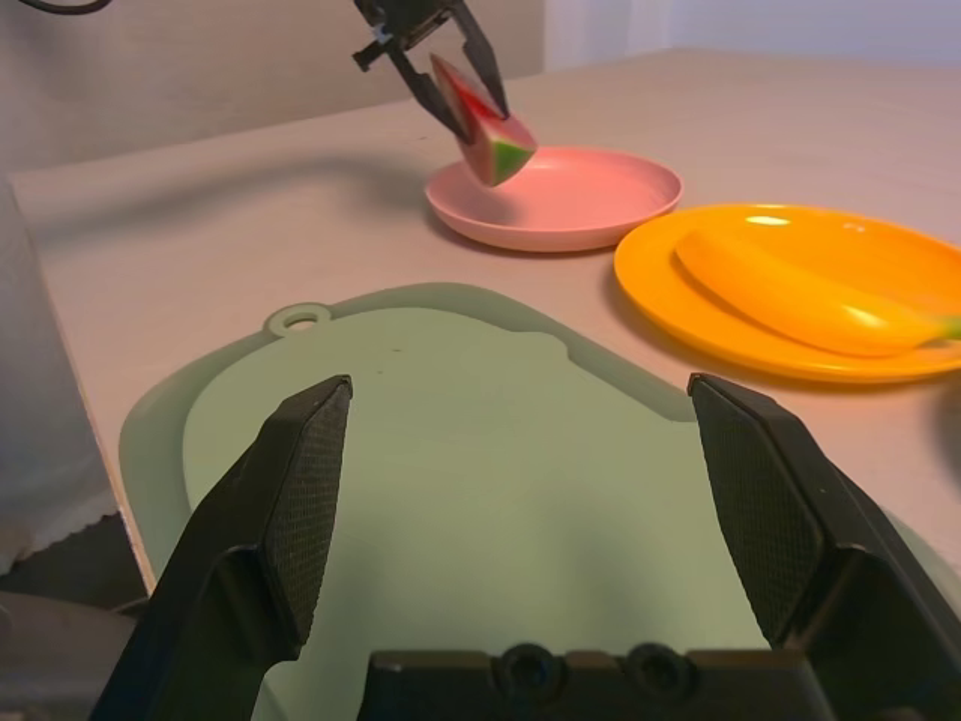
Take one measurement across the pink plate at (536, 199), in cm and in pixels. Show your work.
Actual span ≈ 18.1 cm
Edges: (428, 199), (679, 199)
Apparent span = 679 - 428 = 251 px
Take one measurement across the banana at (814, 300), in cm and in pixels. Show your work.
Actual span ≈ 3.3 cm
Edges: (800, 341), (823, 278)
Apparent span = √((823 - 800)² + (341 - 278)²) = 67 px
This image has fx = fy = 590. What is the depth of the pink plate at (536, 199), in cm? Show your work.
Distance from the camera = focal length · actual span / apparent span = 590 · 18.1 / 251 = 42.5 cm
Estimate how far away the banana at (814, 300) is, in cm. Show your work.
Distance from the camera = focal length · actual span / apparent span = 590 · 3.3 / 67 = 29.1 cm
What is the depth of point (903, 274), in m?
0.331
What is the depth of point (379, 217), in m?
0.461
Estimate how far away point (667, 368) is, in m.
0.290
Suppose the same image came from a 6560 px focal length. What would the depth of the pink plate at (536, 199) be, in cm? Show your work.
Distance from the camera = focal length · actual span / apparent span = 6560 · 18.1 / 251 = 473.1 cm
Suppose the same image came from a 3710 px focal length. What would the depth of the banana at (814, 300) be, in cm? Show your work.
Distance from the camera = focal length · actual span / apparent span = 3710 · 3.3 / 67 = 182.7 cm
